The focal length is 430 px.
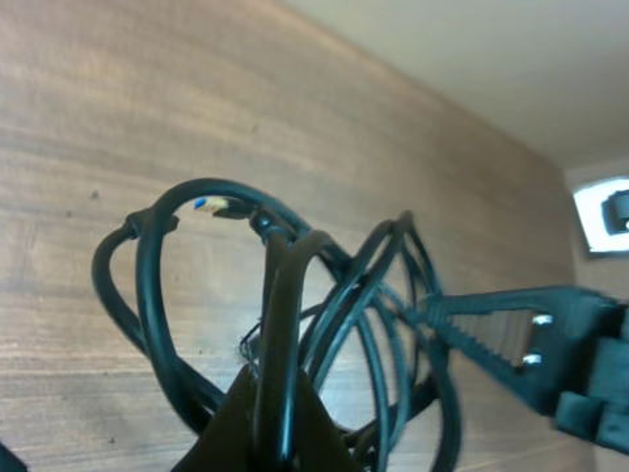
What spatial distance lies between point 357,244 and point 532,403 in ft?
0.92

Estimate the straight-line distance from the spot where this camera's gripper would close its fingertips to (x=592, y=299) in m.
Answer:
0.19

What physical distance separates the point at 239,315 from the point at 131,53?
0.24m

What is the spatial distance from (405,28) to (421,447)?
1.605 ft

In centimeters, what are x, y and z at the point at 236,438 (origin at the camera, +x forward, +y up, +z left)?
(6.1, -3.0, 1.1)

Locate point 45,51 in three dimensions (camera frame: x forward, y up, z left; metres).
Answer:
(0.299, 0.138, 0.202)

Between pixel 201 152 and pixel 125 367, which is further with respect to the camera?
pixel 201 152

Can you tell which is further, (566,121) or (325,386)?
(566,121)

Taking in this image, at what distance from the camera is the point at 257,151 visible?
41.3 centimetres

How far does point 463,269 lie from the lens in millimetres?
612

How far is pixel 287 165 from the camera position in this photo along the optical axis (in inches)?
17.13

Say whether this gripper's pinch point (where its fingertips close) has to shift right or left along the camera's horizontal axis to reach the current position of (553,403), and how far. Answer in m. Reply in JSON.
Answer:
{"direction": "right", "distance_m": 0.125}

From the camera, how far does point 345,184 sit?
48.6 cm

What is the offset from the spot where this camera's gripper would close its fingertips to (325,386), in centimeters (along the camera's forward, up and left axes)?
(32.8, -11.5, -2.0)

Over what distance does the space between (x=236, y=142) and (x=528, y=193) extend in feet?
1.94

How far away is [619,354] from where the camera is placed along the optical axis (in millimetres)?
200

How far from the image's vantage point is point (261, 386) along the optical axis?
7.1 centimetres

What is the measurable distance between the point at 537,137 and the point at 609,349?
658 mm

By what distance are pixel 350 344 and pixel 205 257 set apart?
0.19 meters

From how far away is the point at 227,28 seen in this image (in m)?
0.41

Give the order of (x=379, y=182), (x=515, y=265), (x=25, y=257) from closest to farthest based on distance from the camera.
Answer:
(x=25, y=257) → (x=379, y=182) → (x=515, y=265)

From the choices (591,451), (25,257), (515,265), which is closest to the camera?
(25,257)

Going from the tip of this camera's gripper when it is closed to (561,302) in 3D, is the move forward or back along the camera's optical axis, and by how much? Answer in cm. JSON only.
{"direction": "forward", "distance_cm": 13.3}

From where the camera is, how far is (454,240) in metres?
0.61

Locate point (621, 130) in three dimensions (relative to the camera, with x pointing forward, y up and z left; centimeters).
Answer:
(74.4, 17.4, -50.5)

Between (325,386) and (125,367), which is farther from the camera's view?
(325,386)

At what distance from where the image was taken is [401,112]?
0.58 meters
